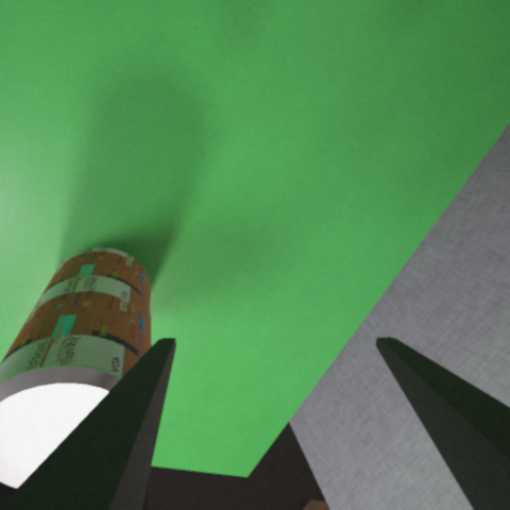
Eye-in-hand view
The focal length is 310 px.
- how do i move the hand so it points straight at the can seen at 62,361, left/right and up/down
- Left 77 mm and down 4 mm
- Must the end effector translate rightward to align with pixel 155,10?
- No
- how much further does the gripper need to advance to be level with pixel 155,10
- Roughly 103 mm
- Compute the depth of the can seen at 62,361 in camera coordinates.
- Roughly 110 mm
